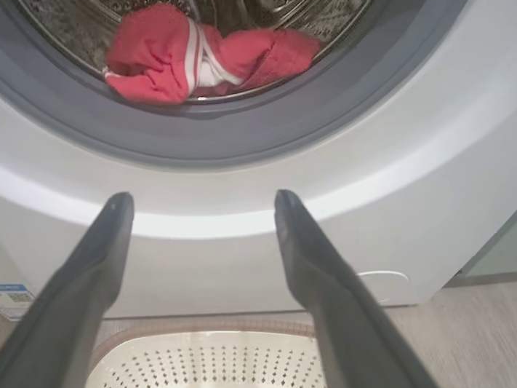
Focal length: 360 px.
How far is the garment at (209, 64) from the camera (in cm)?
34.5
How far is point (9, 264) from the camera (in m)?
0.406
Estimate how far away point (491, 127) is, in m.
0.271
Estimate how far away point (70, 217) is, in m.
0.343
